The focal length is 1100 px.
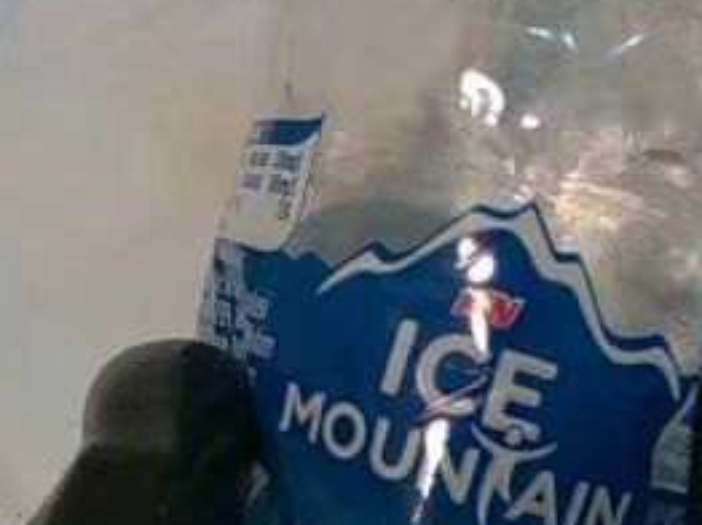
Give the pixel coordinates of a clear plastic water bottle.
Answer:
(542,239)

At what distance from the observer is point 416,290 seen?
88mm

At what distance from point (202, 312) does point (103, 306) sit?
0.070 meters

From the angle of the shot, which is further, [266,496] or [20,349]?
[20,349]

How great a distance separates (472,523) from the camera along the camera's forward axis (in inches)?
3.41

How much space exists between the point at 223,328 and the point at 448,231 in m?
0.024

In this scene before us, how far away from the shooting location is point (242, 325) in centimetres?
9.7

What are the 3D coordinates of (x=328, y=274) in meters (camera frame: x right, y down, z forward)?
(-0.002, 0.001, 0.092)

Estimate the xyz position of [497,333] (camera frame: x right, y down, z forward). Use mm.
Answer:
(12, 6, 86)

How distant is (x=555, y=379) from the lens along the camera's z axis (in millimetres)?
86

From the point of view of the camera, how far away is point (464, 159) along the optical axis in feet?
0.302

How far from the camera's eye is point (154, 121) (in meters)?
0.175

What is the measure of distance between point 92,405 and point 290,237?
22 mm

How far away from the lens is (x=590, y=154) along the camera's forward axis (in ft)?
0.302

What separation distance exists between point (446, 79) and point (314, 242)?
0.018m

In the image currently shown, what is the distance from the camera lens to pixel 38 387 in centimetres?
17.6
